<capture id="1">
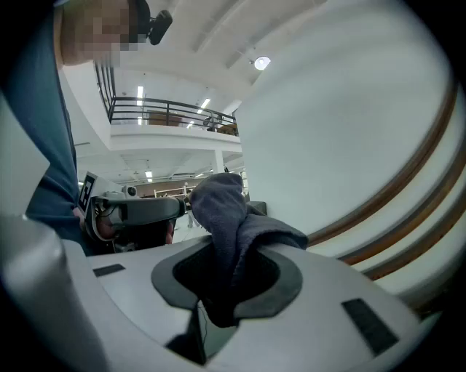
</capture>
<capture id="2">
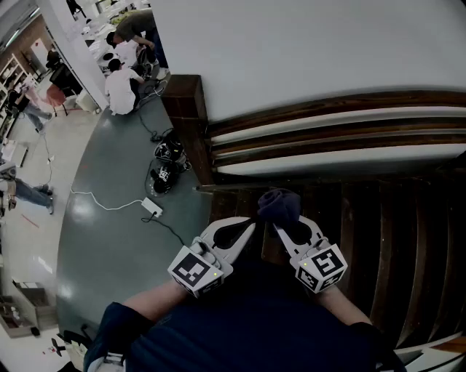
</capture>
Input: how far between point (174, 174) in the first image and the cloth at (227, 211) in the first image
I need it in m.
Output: About 5.0 m.
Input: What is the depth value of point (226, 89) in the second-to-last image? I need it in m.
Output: 3.6 m, roughly.
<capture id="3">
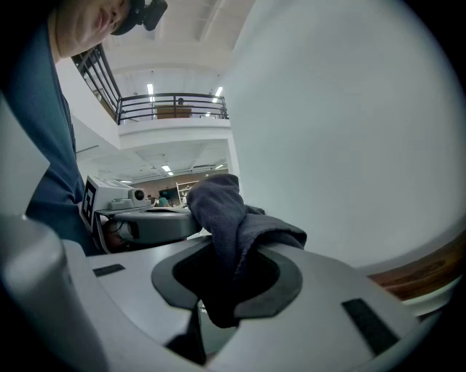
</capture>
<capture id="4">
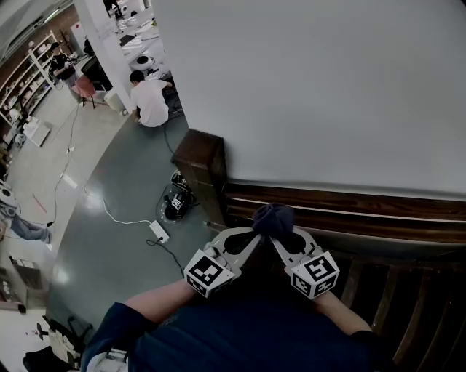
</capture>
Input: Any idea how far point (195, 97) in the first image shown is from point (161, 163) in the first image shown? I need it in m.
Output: Estimated: 3.0 m.
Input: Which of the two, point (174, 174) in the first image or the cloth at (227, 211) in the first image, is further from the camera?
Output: The more distant is point (174, 174) in the first image.
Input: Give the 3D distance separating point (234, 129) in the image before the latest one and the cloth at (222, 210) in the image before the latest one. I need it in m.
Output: I'd say 0.5 m.
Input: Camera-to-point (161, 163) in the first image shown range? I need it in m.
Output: Looks like 3.3 m.
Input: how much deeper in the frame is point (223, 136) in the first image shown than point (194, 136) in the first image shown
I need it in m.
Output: Something like 0.5 m.
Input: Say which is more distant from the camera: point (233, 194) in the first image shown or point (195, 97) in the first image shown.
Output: Point (195, 97) in the first image shown sits farther back.
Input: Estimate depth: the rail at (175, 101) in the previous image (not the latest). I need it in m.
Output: I'd say 2.0 m.
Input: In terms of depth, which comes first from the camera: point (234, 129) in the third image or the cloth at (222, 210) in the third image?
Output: The cloth at (222, 210) in the third image.
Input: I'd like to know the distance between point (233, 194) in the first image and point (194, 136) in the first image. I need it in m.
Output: Around 2.6 m, point to point.
